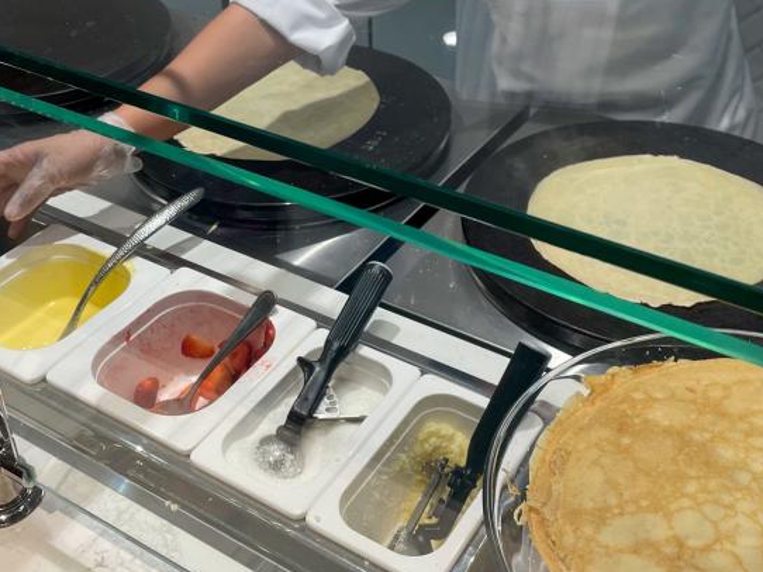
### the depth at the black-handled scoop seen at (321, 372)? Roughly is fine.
Roughly 96 centimeters.

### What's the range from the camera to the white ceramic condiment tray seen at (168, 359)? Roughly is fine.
102 centimeters.

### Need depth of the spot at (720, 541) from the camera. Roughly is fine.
Looks like 86 centimeters.

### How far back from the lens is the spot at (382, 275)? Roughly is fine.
About 101 centimeters from the camera.

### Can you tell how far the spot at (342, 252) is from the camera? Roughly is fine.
Roughly 106 centimeters from the viewpoint.

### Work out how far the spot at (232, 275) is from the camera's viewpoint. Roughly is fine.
That's 107 centimeters.

